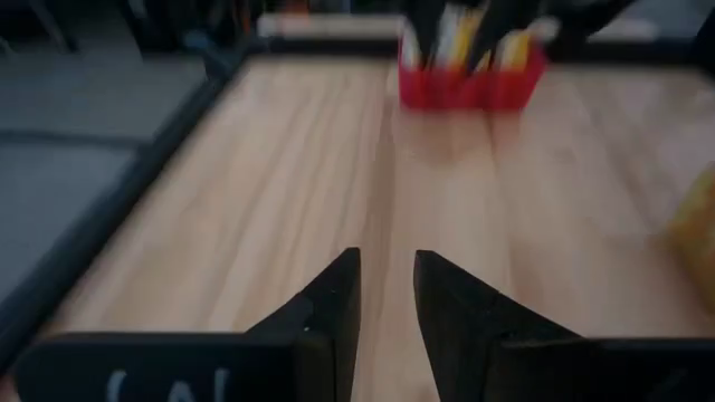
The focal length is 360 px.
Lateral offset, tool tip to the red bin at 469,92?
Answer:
That's 130 millimetres right.
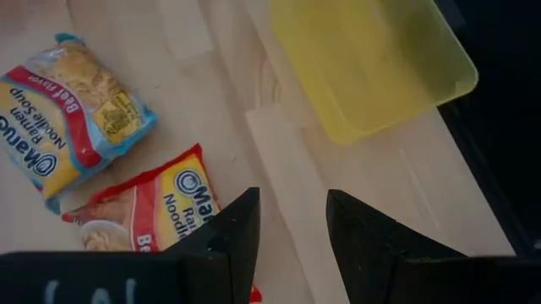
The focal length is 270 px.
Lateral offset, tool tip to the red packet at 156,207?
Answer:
That's 101 millimetres left.
